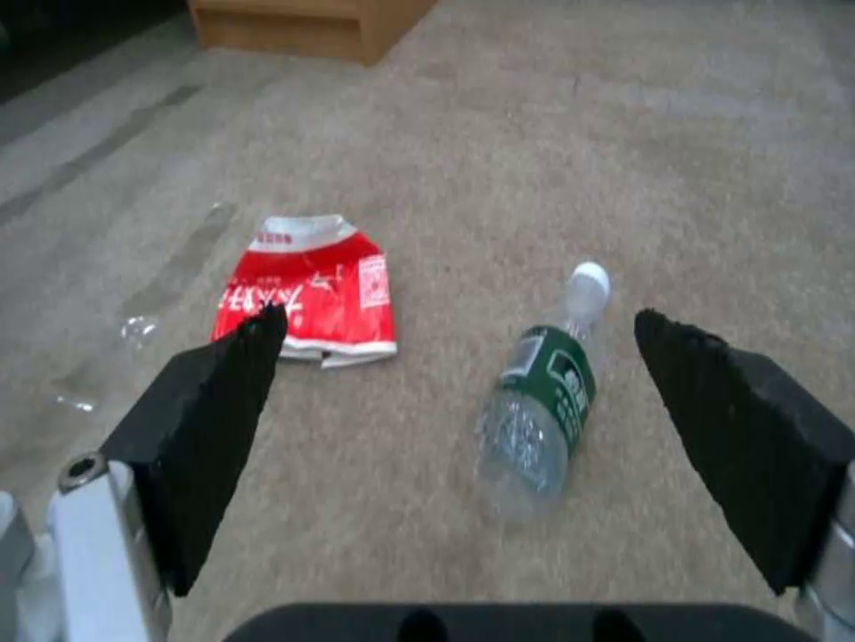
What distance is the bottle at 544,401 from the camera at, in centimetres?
Around 25.3 centimetres.
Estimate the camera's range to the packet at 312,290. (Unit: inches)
14.6 inches.
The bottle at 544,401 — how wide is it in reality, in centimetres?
It's about 6.2 centimetres across.
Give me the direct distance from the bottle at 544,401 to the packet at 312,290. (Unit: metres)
Best guess: 0.213 metres.
